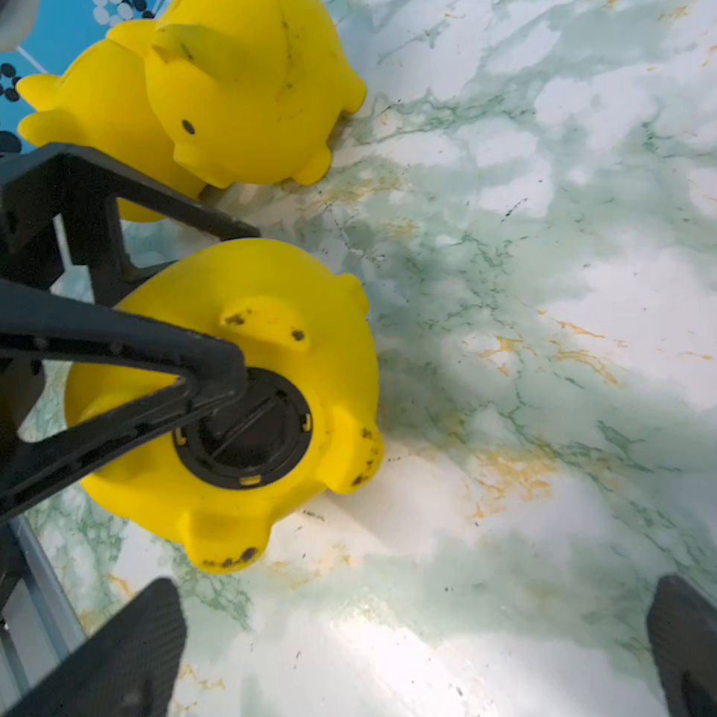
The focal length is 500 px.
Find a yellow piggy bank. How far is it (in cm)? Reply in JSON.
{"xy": [253, 83], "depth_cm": 25.4}
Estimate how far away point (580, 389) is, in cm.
18.7
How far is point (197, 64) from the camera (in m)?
0.239
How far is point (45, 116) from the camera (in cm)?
29.3
